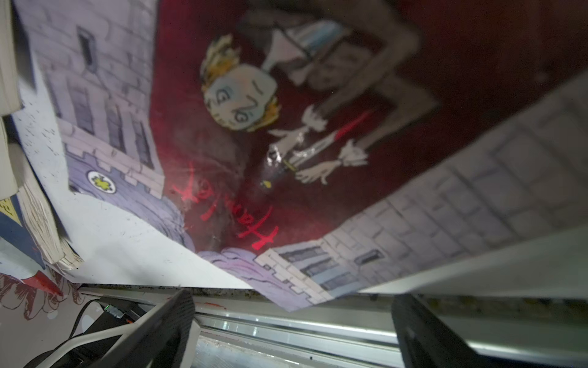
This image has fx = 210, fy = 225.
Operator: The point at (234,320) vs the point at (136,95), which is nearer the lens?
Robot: the point at (136,95)
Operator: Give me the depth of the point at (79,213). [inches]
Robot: about 7.3 in
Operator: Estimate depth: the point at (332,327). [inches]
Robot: about 5.2 in
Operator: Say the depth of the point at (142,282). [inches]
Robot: about 9.5 in
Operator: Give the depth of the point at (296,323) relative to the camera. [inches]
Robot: about 5.8 in
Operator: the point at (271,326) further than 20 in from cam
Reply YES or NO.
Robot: NO
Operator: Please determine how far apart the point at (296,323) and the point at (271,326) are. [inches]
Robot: about 1.4 in
